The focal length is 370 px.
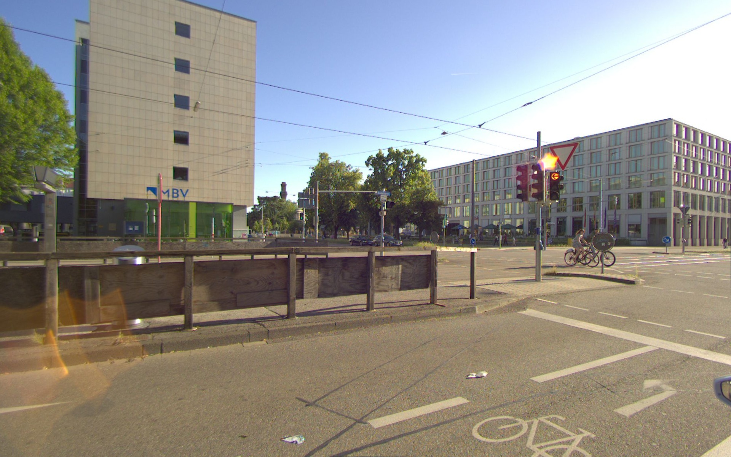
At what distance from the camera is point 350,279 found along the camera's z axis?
636cm

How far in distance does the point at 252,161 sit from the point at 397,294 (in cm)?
3462

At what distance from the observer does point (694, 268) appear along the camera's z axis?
52.0 ft

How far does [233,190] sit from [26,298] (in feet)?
117

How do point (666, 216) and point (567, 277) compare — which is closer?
point (567, 277)

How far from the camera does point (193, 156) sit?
3631 centimetres

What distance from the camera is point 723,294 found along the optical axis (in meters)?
9.39

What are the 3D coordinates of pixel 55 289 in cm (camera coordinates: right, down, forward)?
(-365, 66, 438)

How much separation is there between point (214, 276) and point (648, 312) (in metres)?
7.85

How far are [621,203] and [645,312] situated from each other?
274ft

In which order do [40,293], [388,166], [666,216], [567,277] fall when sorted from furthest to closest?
1. [666,216]
2. [388,166]
3. [567,277]
4. [40,293]

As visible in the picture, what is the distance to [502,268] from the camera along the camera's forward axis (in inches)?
595

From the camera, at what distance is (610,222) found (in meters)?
72.2

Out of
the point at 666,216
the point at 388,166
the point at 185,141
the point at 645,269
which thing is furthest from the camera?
the point at 666,216

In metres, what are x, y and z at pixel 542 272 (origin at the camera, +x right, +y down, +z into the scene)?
(6.38, 1.43, 13.70)

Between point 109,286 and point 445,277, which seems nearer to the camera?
point 109,286

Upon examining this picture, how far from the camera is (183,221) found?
36.5 metres

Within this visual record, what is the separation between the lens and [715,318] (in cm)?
683

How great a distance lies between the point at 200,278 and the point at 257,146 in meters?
36.7

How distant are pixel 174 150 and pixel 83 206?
16995mm

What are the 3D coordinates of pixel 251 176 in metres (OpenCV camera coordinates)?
(-12.16, -5.53, 39.12)

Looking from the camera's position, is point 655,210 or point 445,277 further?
point 655,210

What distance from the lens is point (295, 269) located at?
582cm
